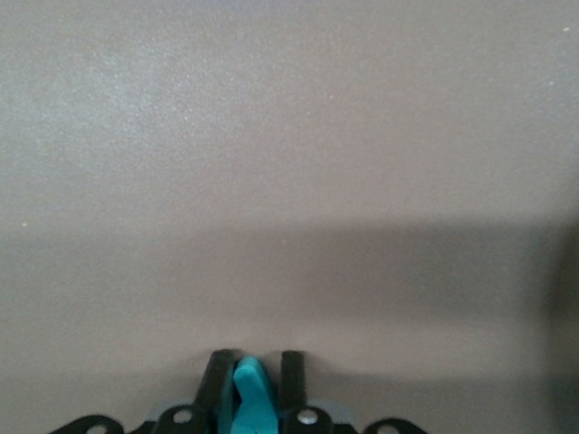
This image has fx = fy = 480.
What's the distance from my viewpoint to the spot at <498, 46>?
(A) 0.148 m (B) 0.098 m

A

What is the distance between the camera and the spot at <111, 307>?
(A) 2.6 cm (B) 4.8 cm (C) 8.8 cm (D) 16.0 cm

D

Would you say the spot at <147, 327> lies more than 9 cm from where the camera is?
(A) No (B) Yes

B

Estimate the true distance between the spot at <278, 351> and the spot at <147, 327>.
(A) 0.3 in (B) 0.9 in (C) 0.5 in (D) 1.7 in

D

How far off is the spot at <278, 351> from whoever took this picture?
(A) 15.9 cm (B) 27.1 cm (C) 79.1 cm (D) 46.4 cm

A

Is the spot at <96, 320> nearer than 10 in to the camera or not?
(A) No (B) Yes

B

